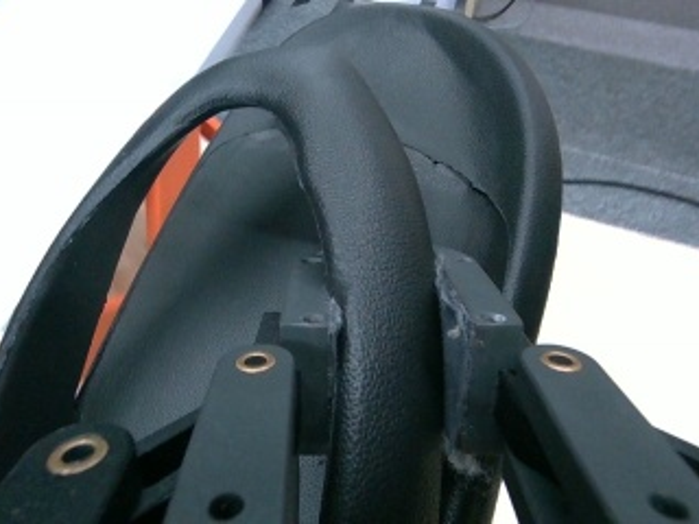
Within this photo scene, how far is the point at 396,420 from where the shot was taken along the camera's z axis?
0.079 m

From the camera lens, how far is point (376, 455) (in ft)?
0.253

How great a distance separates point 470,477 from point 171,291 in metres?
0.123

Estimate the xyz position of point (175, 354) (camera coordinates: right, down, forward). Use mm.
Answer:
(-59, 32, 161)

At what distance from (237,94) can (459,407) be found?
9.6 cm

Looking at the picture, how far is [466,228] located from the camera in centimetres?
13.8

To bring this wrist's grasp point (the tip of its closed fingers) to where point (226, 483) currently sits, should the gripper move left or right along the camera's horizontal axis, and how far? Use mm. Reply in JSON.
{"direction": "left", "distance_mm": 20}

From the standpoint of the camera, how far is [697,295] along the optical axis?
31.4 centimetres

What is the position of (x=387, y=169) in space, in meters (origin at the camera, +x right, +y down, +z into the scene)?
(0.007, -0.018, 0.093)

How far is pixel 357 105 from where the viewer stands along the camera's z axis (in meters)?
0.102

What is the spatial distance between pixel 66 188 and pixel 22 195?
0.041 meters

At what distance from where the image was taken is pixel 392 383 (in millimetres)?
80

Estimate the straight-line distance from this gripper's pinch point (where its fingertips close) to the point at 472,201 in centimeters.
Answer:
4.8

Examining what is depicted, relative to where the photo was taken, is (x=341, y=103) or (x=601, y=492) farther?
(x=341, y=103)

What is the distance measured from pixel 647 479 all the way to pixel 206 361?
12.9 cm

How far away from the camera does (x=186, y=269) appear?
0.173m

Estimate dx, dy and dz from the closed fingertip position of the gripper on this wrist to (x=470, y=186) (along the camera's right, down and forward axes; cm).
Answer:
(3.0, -2.9, 3.2)

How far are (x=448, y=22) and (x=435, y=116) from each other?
4.0 centimetres

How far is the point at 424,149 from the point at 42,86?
18.61 inches

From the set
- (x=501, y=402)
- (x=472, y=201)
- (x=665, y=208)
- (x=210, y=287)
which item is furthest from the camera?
(x=665, y=208)

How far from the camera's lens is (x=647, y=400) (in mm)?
286

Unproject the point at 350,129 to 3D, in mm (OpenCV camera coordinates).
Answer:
(0, -27, 97)

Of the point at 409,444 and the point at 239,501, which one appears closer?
the point at 239,501

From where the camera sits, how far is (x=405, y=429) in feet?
0.261

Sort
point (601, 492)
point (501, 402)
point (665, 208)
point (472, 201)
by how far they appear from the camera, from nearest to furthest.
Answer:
point (601, 492) < point (501, 402) < point (472, 201) < point (665, 208)

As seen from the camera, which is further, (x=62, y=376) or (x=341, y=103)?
(x=62, y=376)

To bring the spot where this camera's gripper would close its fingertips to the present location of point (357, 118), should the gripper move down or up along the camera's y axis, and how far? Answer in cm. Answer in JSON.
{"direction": "up", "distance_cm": 3.6}
